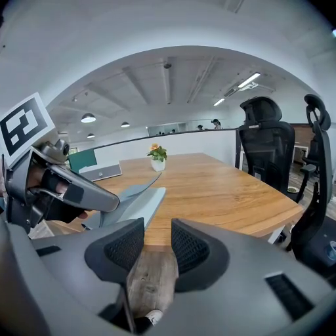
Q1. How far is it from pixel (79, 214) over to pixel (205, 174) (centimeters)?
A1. Around 46.0 cm, point to point.

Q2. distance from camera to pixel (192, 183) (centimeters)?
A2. Around 36.9 cm.

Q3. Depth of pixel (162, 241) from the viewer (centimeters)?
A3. 15.3 cm from the camera.

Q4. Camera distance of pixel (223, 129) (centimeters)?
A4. 102.2 cm.

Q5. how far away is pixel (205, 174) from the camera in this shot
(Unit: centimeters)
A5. Roughly 45.0 cm from the viewpoint.

